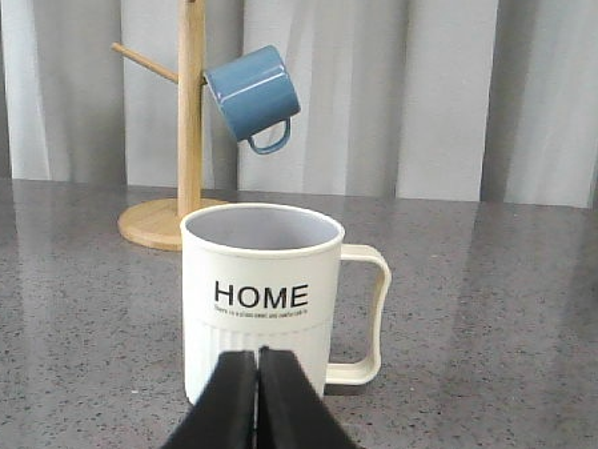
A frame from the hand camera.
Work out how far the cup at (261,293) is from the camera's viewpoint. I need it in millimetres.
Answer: 297 mm
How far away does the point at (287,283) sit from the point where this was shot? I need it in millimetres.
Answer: 298 mm
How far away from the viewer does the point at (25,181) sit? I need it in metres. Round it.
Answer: 0.75 m
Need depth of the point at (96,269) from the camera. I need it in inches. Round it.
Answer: 20 in
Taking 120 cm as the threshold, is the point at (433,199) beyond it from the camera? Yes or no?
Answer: no
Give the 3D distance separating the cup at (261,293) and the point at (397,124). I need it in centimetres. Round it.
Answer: 51 cm
